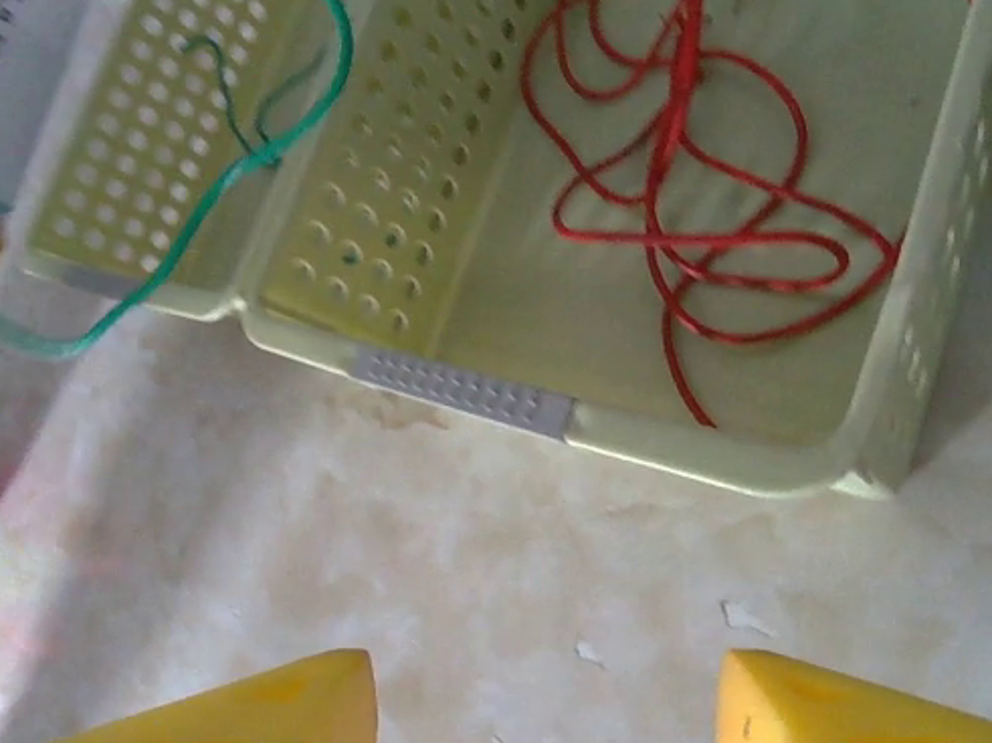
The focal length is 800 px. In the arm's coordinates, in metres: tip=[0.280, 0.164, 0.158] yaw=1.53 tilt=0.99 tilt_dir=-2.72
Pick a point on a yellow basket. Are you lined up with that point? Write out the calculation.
Yellow basket: at (394, 259)
Going straight down, the gripper lands at: (860, 704)
Error right in the image ≈ -0.141 m
Error up in the image ≈ 0.163 m
Image right, in the arm's axes = (cos(yaw), sin(yaw)) = (cos(1.53), sin(1.53)) = (0.041, 0.999)
Image up, in the arm's axes = (-sin(yaw), cos(yaw)) = (-0.999, 0.041)
Move = error right × image right + error up × image up = -0.141 × (0.041, 0.999) + 0.163 × (-0.999, 0.041) = (-0.169, -0.134) m
New position = tip + move = (0.280, 0.164) + (-0.169, -0.134) = (0.111, 0.030) m
Length of the move = √((-0.169)² + (-0.134)²) = 0.216 m
Lined up (within 0.02 m)? 0.216 ≥ 0.02, so no
